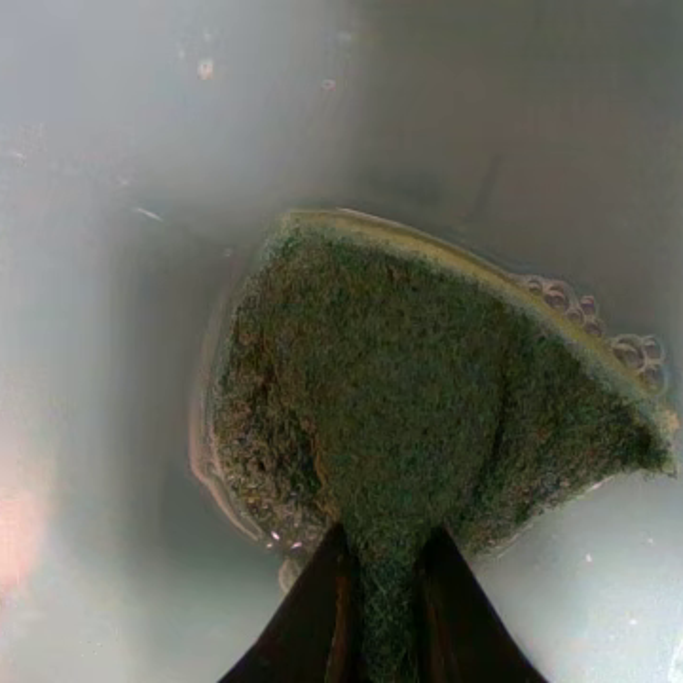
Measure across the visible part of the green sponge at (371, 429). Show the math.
True size ≈ 6.5 cm
Edge pixels: (245, 532), (556, 281)
Apparent size = √((556 − 245)² + (532 − 281)²) = 400 px
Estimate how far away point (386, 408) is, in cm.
9.0
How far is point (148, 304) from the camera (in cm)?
9.4
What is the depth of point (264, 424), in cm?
9.5
